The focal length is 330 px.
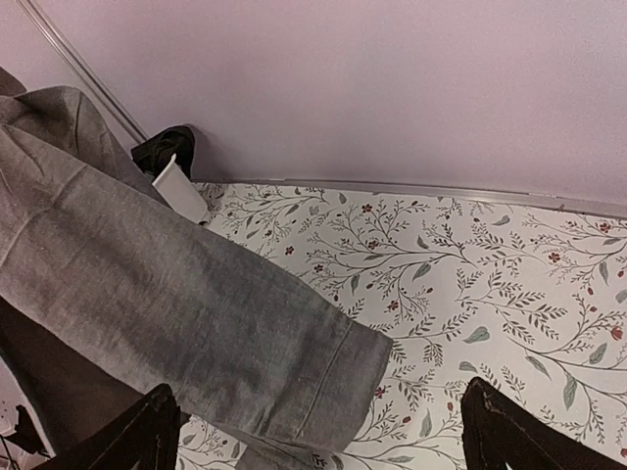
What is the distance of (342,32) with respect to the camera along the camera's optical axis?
1.179ft

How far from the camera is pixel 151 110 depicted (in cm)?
70.1

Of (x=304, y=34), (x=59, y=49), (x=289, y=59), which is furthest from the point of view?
(x=59, y=49)

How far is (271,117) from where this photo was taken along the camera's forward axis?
558mm

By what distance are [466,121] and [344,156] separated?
22.7 centimetres

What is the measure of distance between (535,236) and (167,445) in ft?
1.47

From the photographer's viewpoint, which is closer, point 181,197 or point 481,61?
point 481,61

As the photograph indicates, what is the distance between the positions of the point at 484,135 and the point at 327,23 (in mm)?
247

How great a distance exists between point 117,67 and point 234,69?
0.36 m

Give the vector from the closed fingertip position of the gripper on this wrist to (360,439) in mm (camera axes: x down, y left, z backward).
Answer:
(182, -49, -235)

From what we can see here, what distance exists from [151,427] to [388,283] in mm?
392

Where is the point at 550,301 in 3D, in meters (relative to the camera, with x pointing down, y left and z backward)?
(0.079, -0.275, -0.320)

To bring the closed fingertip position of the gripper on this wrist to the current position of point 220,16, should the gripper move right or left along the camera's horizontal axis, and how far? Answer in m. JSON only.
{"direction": "left", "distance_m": 0.139}

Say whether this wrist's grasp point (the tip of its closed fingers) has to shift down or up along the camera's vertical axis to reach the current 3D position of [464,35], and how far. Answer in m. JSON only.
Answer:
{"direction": "up", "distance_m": 0.265}

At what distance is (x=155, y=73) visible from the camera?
0.58m

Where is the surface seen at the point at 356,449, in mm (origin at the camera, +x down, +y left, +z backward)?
(245, -46, -323)

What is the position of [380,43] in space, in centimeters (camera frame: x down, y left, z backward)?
(-22.7, -7.8, -35.1)

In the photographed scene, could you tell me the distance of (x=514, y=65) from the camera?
0.29 meters

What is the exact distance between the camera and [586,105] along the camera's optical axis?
0.893 feet

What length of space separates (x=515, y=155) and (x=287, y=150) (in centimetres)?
40.0

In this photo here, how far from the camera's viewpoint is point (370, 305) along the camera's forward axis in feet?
1.42

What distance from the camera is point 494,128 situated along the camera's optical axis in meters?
0.37

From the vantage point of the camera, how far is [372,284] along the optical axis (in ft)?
1.47

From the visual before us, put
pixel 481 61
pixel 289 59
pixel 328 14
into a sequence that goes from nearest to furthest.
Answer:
1. pixel 481 61
2. pixel 328 14
3. pixel 289 59

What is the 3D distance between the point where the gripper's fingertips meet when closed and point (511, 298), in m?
0.35

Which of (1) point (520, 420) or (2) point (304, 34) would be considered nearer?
(1) point (520, 420)
